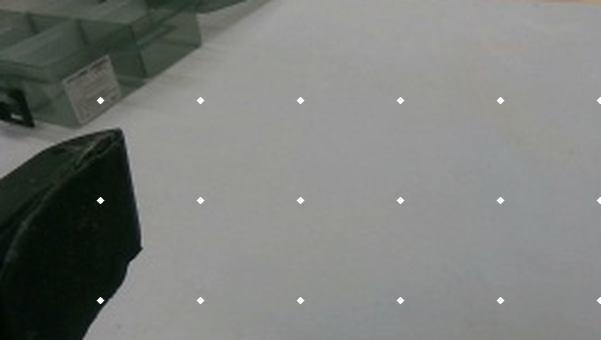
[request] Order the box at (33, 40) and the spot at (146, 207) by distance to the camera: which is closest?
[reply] The spot at (146, 207)
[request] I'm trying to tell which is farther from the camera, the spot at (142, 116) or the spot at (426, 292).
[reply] The spot at (142, 116)
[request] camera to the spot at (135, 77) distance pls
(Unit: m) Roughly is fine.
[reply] 0.34 m
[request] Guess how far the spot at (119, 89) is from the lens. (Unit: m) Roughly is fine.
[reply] 0.33 m
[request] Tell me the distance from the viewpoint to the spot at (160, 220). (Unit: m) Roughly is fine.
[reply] 0.23 m
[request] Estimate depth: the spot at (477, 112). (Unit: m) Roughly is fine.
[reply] 0.26 m
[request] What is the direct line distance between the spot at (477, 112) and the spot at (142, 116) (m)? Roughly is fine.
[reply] 0.19 m
